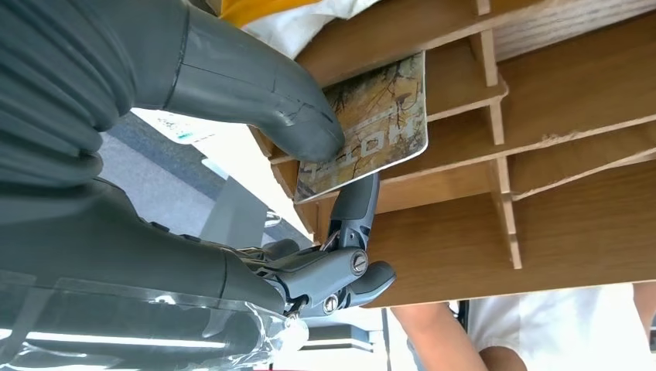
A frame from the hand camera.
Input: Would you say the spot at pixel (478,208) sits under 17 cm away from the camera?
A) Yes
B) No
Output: B
